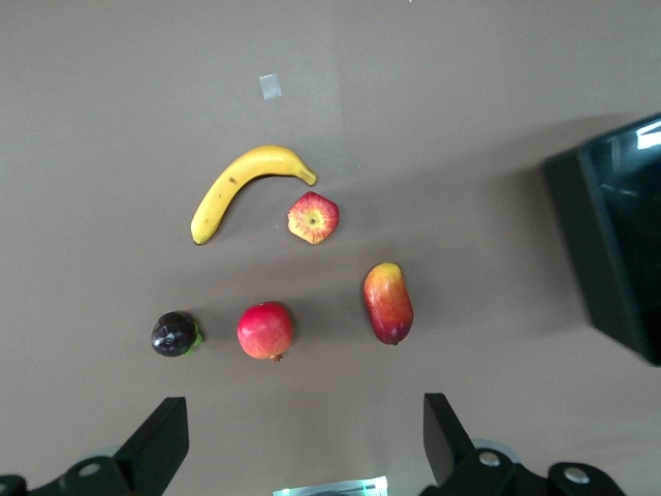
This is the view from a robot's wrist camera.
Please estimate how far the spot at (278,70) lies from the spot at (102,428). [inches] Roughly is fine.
24
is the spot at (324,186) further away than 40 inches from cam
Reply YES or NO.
NO.
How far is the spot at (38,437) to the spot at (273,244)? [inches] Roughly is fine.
19
